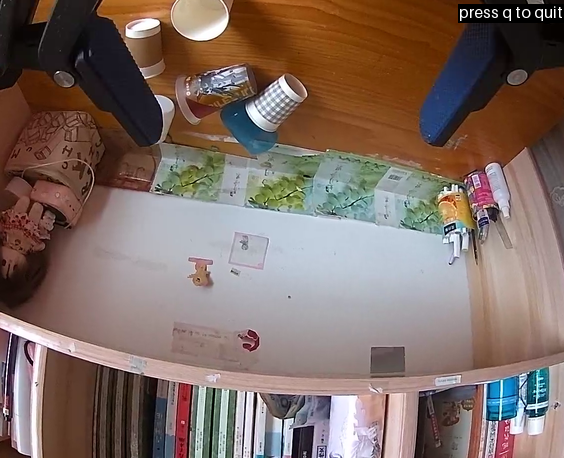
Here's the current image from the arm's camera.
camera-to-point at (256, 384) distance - 254mm
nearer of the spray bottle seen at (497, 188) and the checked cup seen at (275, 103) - the checked cup
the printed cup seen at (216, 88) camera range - 428mm
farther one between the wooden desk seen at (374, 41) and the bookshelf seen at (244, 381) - the wooden desk
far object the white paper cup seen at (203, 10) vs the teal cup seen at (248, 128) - the teal cup
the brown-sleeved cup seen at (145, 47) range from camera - 362mm
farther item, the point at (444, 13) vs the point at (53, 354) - the point at (444, 13)
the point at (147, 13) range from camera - 352mm
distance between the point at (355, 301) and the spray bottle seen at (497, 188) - 414mm
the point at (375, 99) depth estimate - 492mm
